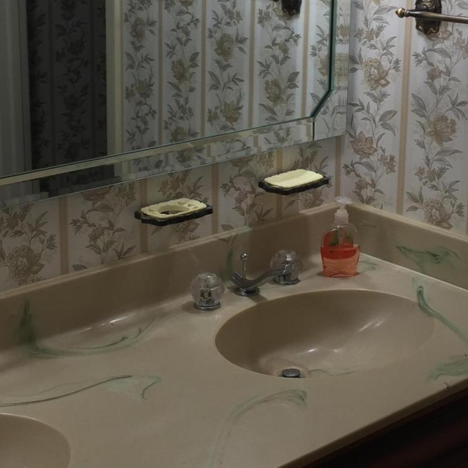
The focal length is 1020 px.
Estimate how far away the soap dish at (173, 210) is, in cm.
187.6
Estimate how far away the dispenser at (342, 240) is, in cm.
203.9
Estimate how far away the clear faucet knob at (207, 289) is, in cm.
189.6
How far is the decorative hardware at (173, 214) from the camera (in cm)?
187.6
